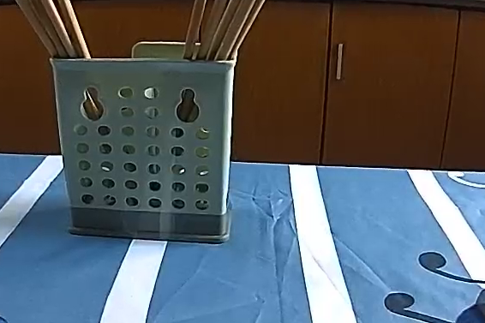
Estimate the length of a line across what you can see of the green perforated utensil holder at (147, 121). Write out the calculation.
Actual size ~ 13.0 cm
Edges: (60, 137), (230, 143)
Apparent size = sqrt((230 - 60)**2 + (143 - 137)**2) = 170 px
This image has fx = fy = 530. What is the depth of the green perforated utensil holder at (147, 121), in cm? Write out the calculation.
Depth = focal length * actual size / apparent size = 530 * 13.0 / 170 = 40.5 cm
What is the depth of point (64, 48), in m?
0.36
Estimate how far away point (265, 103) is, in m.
1.60
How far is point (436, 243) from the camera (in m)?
0.42
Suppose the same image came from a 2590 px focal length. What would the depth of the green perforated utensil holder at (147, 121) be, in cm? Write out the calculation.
Depth = focal length * actual size / apparent size = 2590 * 13.0 / 170 = 198.1 cm
